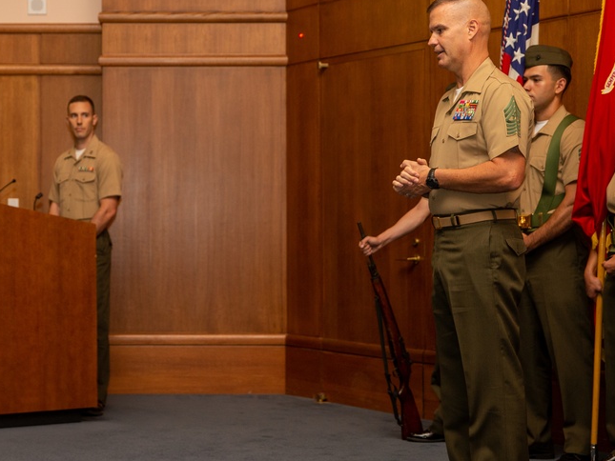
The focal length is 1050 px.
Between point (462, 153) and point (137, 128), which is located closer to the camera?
point (462, 153)

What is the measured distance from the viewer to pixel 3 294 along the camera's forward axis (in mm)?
4598

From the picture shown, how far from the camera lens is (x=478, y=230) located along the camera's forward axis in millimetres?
2910

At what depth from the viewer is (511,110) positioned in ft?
9.47

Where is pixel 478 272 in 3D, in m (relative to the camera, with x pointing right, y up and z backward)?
(0.46, -0.12, -2.89)

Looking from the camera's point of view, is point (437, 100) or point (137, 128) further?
point (137, 128)

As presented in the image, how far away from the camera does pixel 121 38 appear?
19.9 ft

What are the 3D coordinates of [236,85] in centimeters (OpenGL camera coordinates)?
(-41, 85, -611)

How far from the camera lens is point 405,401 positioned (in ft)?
14.8

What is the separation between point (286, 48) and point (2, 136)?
1.80 metres

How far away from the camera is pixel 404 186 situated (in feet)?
9.42

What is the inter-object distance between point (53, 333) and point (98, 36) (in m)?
2.31

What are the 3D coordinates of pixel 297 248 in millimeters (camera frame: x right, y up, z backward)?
(-55, -101, -6017)

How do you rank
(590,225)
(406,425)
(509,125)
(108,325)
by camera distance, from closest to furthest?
1. (509,125)
2. (590,225)
3. (406,425)
4. (108,325)

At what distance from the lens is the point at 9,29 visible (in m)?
6.31

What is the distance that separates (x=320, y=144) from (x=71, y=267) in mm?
1687

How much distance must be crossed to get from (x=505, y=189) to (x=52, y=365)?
104 inches

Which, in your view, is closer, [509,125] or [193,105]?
[509,125]

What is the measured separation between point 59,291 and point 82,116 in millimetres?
1016

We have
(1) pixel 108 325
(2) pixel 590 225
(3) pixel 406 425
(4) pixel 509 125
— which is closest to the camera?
(4) pixel 509 125

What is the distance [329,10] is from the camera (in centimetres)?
582

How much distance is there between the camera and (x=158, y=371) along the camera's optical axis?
6017 mm

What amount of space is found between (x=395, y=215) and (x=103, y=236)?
58.5 inches
